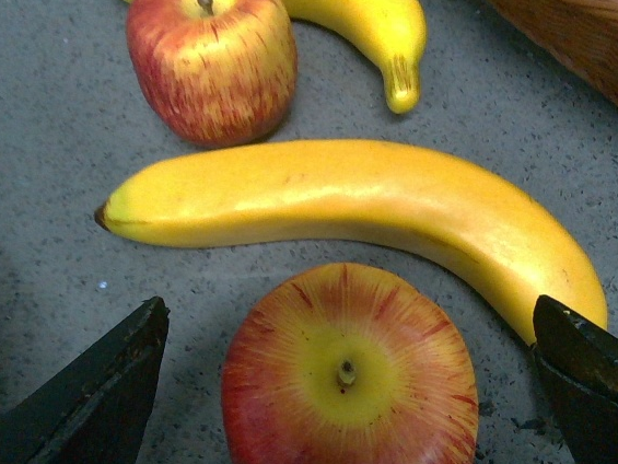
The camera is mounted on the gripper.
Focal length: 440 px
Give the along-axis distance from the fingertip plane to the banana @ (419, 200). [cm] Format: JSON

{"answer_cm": 6}

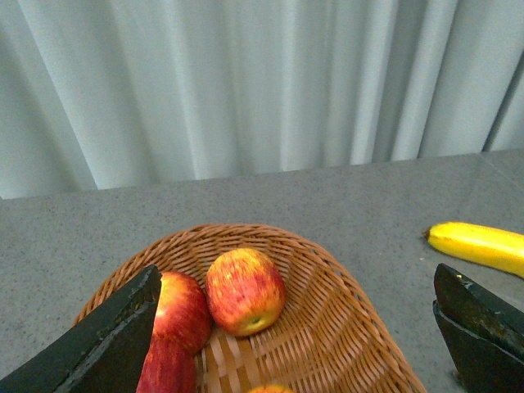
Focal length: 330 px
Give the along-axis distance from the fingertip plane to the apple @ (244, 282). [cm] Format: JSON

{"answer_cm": 12}

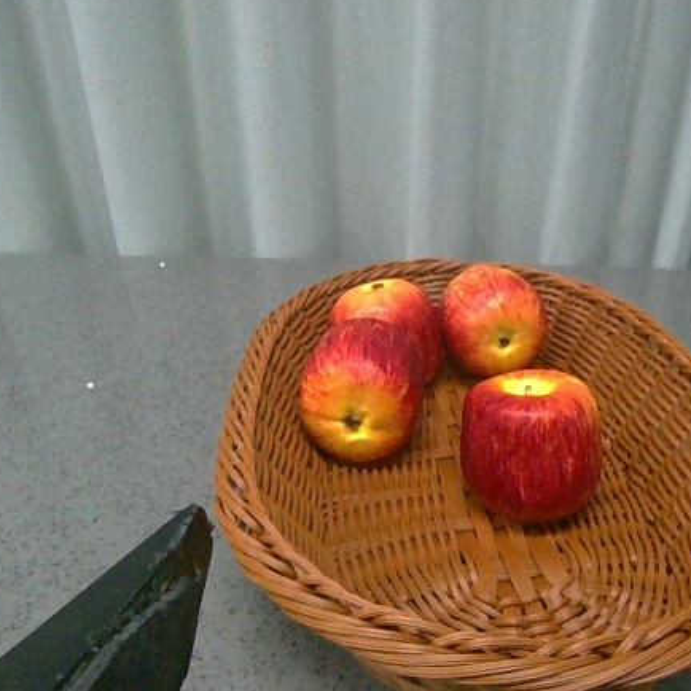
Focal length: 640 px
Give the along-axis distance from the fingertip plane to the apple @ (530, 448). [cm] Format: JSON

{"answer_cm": 14}

